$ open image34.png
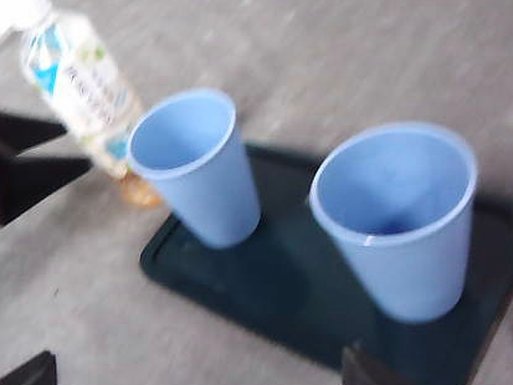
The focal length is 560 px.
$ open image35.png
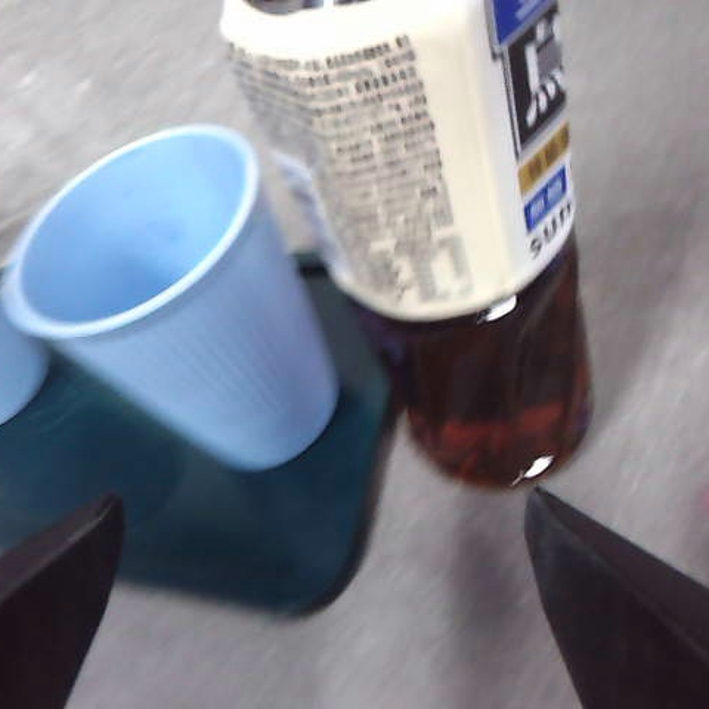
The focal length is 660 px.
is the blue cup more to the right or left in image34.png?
right

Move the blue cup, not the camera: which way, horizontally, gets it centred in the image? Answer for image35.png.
right

